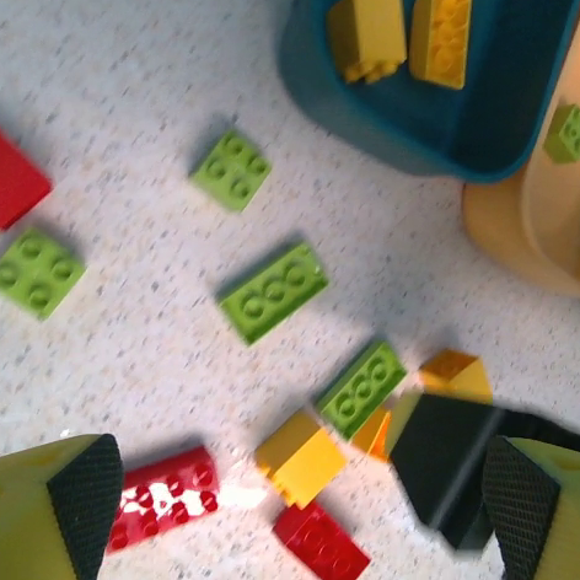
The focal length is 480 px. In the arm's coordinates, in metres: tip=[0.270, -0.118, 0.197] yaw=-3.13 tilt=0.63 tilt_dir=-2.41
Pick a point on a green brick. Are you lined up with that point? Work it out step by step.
Green brick: at (567, 132)
Going straight down, the gripper lands at: (138, 325)
Gap right in the picture ≈ 0.310 m
Gap up in the picture ≈ 0.131 m
Picture right, in the arm's axes = (cos(yaw), sin(yaw)) = (cos(-3.13), sin(-3.13)) = (-1.000, -0.012)
Picture up, in the arm's axes = (-sin(yaw), cos(yaw)) = (0.012, -1.000)
Move = gap right · picture right + gap up · picture up = 0.310 · (-1.000, -0.012) + 0.131 · (0.012, -1.000) = (-0.308, -0.135) m
Target = tip + move = (0.270, -0.118) + (-0.308, -0.135) = (-0.038, -0.253) m
Distance to move = √((-0.308)² + (-0.135)²) = 0.336 m
Lined up (within 0.02 m)? 0.336 ≥ 0.02, so no
